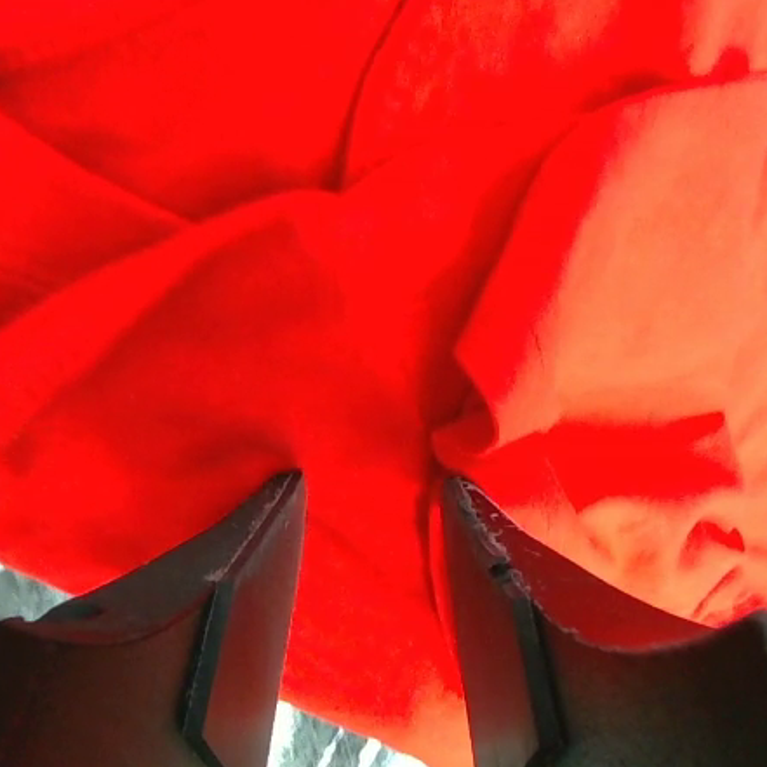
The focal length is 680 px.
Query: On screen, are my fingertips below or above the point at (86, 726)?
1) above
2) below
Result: 1
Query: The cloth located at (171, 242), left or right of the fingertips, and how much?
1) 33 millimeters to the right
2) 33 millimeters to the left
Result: 2
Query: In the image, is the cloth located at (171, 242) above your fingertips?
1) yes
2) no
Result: 1
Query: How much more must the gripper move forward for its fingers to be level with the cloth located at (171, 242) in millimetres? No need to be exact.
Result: 13 millimeters
